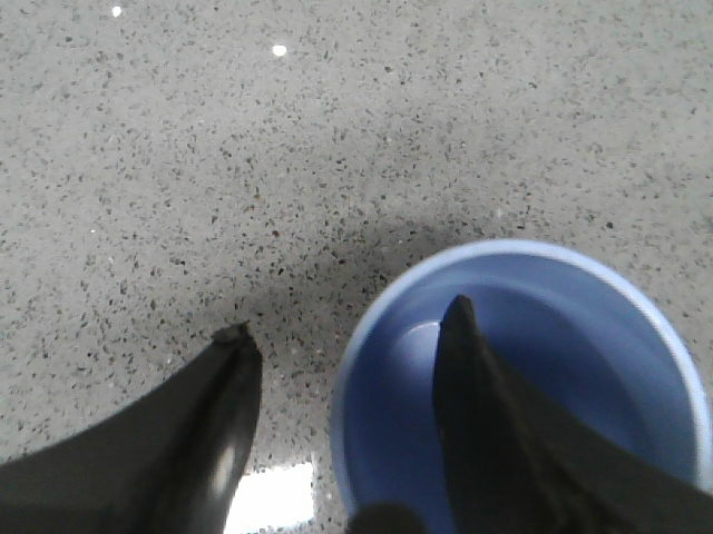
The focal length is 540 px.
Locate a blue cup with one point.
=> [579, 357]
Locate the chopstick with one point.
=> Not in view.
